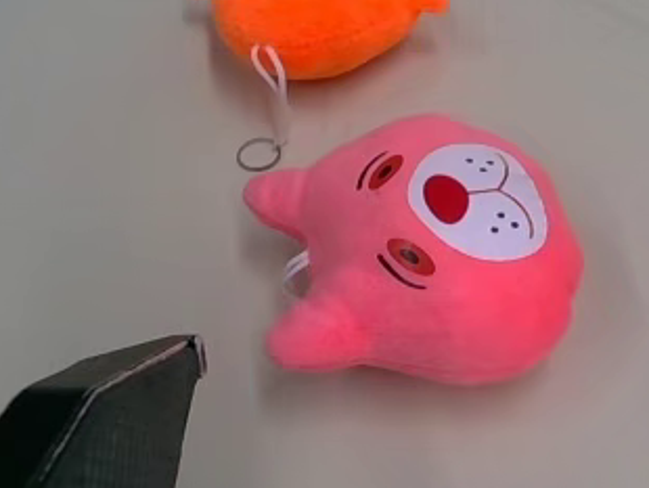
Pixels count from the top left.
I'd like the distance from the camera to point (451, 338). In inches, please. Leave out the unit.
8.6
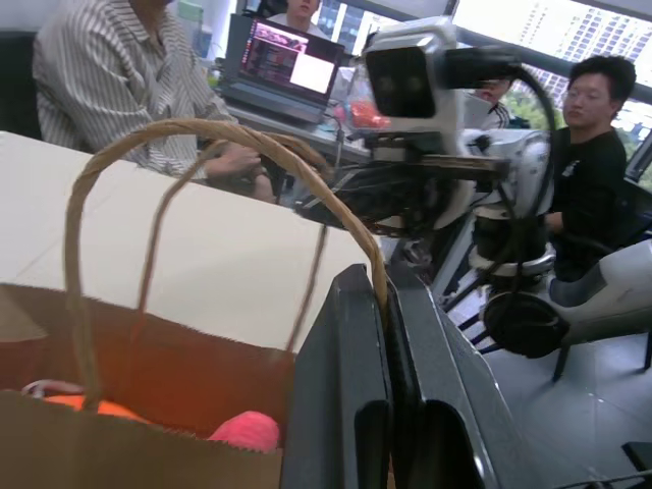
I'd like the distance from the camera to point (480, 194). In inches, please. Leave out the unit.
11.6
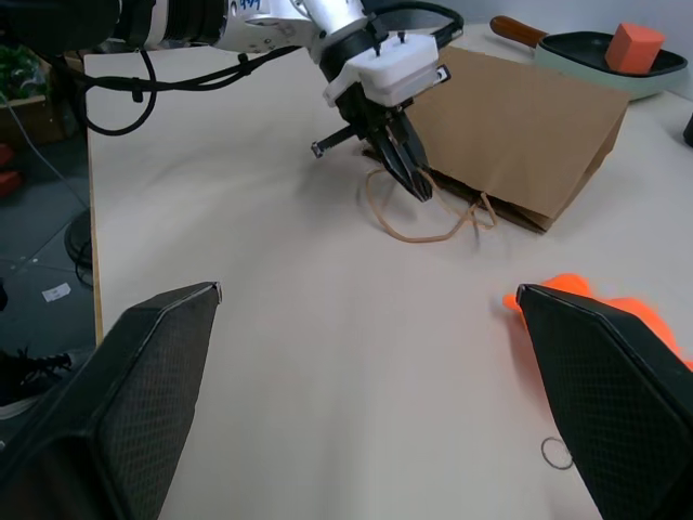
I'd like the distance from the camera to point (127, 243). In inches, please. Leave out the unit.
12.9
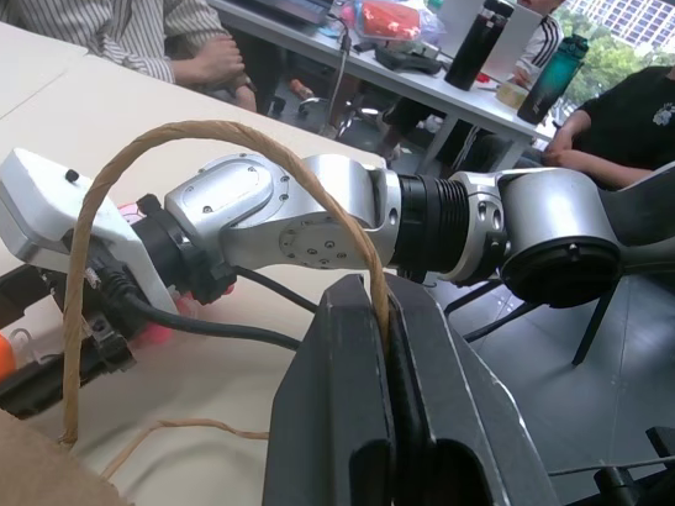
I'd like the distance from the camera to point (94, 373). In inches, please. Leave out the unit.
8.6
